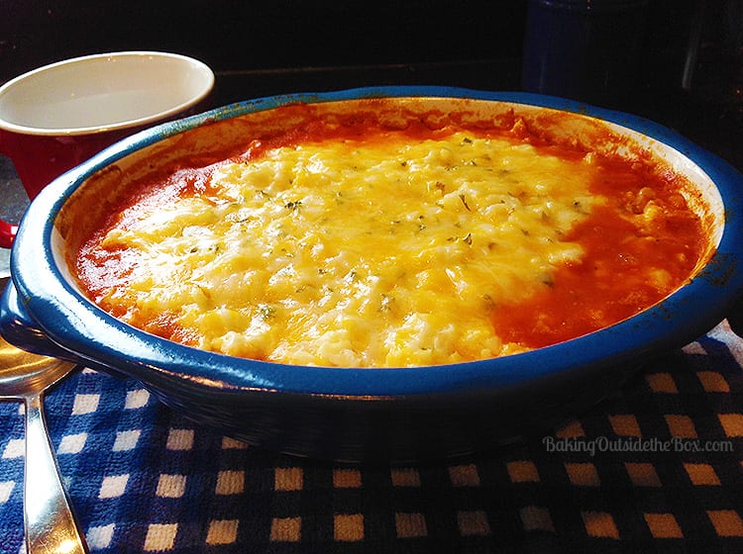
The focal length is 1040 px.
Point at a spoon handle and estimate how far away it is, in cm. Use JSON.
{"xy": [46, 491], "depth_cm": 34.4}
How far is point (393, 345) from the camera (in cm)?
34.1
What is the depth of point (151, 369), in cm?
30.7
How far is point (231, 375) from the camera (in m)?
0.30
